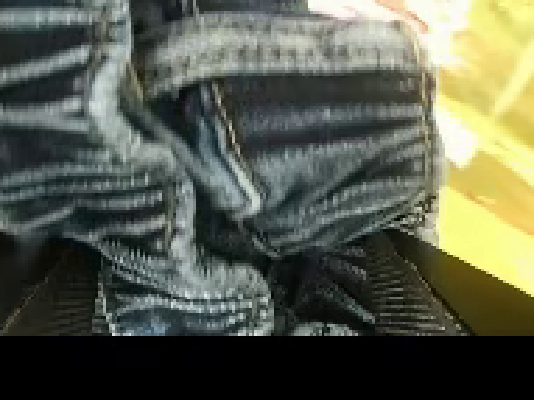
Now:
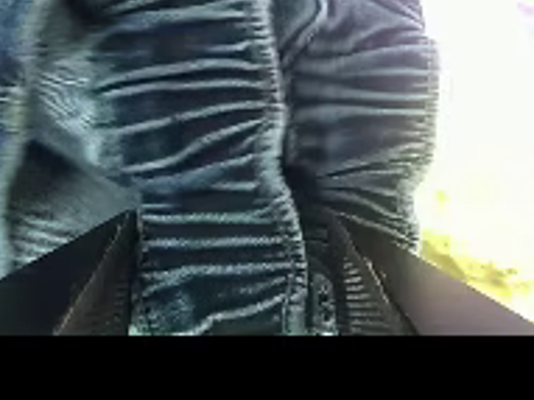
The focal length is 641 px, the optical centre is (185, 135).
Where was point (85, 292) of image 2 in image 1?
on the gripper
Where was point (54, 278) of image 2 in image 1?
on the gripper
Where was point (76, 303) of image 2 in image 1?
on the gripper
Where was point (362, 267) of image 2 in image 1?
on the gripper
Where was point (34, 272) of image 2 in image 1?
on the gripper
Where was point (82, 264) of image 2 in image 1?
on the gripper
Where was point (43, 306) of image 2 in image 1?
on the gripper
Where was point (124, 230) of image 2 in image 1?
on the gripper
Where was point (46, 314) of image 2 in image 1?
on the gripper
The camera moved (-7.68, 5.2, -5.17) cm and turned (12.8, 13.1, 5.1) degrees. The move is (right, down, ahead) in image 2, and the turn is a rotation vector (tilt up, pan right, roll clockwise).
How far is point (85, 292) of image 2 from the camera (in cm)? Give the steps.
In image 1: it moves with the camera, so can't triangulate
Depth ≈ 12.6 cm
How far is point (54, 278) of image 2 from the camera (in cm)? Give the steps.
In image 1: it moves with the camera, so can't triangulate
Depth ≈ 12.2 cm
